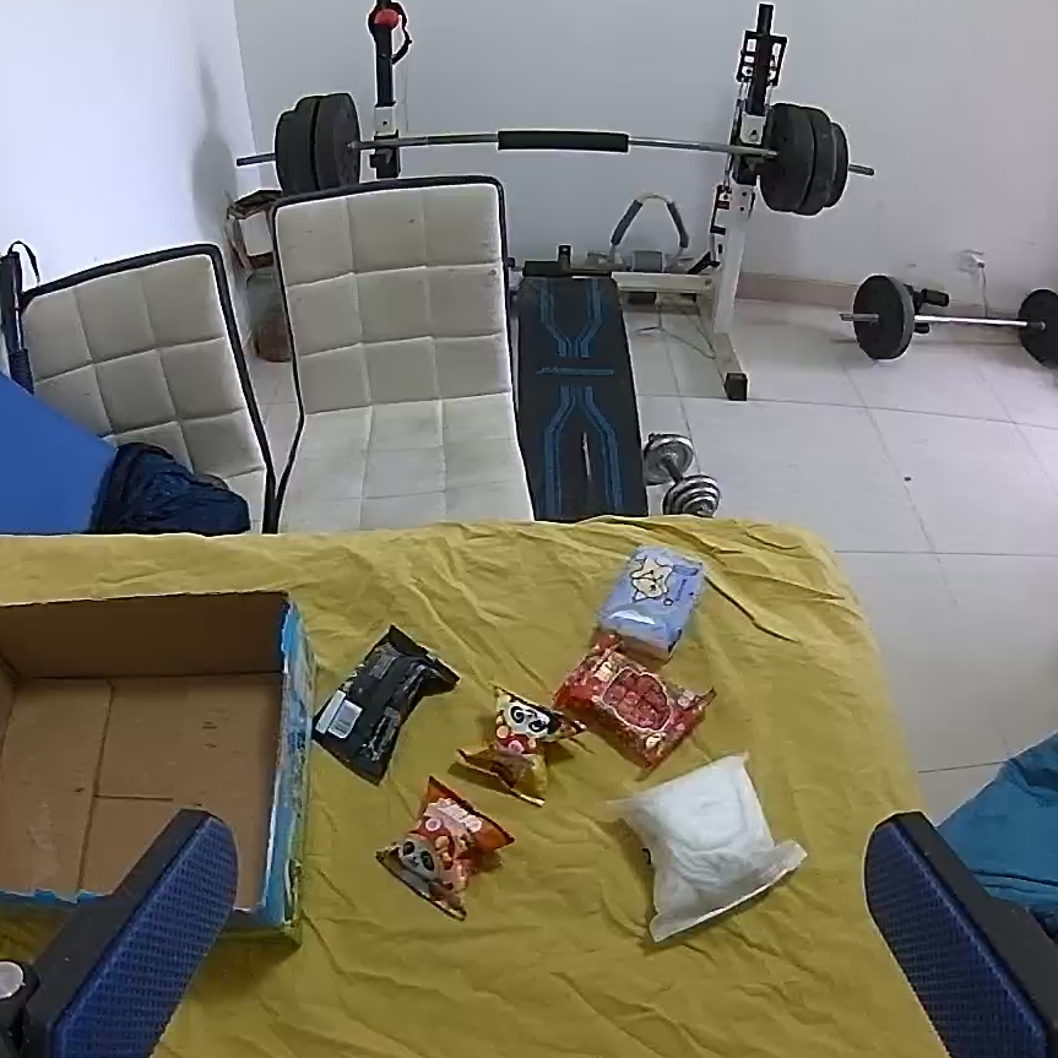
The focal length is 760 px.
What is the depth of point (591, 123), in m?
1.891
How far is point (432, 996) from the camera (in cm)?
47.4
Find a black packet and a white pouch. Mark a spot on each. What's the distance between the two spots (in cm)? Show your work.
Black packet: pixel (361, 717), depth ≈ 60.3 cm
White pouch: pixel (715, 855), depth ≈ 49.7 cm
Gap in the image plane ≈ 28.1 cm
Depth gap = 60.3 - 49.7 = 10.6 cm
Straight-line distance = √(gap in the image plane² + depth gap²) = √(28.1² + 10.6²) = 30.0 cm
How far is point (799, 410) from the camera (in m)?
2.046
